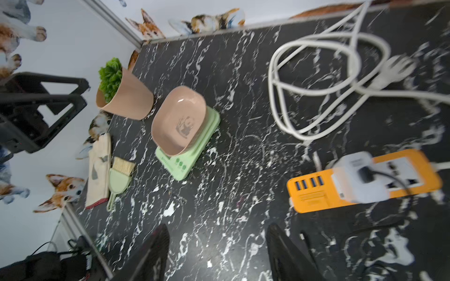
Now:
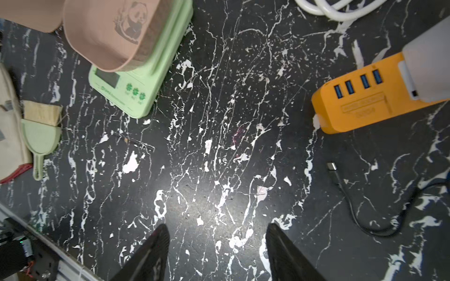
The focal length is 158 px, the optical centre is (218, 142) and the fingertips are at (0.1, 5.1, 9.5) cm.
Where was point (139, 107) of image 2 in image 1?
[181, 174]
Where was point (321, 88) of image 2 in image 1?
[288, 181]
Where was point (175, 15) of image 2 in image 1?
[209, 125]
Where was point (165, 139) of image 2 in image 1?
[194, 196]
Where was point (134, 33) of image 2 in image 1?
[186, 132]
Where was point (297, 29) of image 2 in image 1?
[279, 139]
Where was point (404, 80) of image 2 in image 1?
[335, 186]
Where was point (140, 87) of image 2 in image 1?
[184, 161]
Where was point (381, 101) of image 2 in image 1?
[322, 197]
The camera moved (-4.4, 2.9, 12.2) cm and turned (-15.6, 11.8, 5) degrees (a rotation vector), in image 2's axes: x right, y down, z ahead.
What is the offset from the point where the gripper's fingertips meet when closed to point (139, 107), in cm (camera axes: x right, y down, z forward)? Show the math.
In image 1: (181, 174)
Lens distortion: small, but non-square pixels can throw off triangulation
Estimated depth ≈ 23.6 cm
Right of the camera ≈ -11.8 cm
Down from the camera ≈ -4.9 cm
From the fingertips = (right, down, depth) - fingertips = (-11.8, -4.9, 23.6) - (0.1, 5.1, 9.5) = (-11.9, -10.0, 14.1) cm
Between the fingers? no
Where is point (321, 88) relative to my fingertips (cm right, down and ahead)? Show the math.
In image 1: (288, 181)
Lens distortion: small
Corrected for the turn = (288, 181) rotated by (15.6, -11.8, -5) degrees = (252, 132)
Disparity in x = 252 - 321 = -69 px
Pixels from centre = 252 - 218 = 34 px
Depth = (focal length * move right - pixels from centre * move ahead) / disparity = (158 * (-4.4) - 34 * 12.2) / (-69) = (-695.2 - 414.8) / (-69) = -1110 / (-69) = 16.1 cm
Right of the camera ≈ 10.6 cm
Down from the camera ≈ -5.2 cm
From the fingertips = (right, down, depth) - fingertips = (10.6, -5.2, 16.1) - (0.1, 5.1, 9.5) = (10.5, -10.3, 6.6) cm
Between the fingers? no
